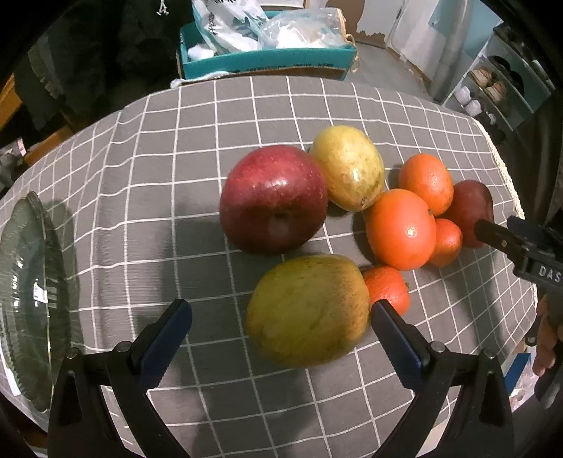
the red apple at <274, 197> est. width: 2.5 in
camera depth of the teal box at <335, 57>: 12.4 in
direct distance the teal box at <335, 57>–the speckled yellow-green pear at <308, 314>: 18.4 in
